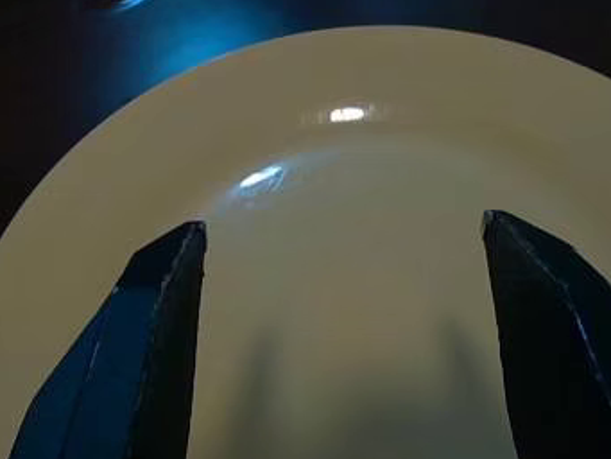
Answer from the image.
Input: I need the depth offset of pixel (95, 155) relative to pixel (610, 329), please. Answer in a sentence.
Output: It's 14.2 centimetres farther away.
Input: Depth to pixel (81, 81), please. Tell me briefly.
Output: 28.7 centimetres.
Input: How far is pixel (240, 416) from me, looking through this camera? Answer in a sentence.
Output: The depth is 18.1 centimetres.
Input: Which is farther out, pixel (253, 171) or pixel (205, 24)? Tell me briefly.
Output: Farther: pixel (205, 24)
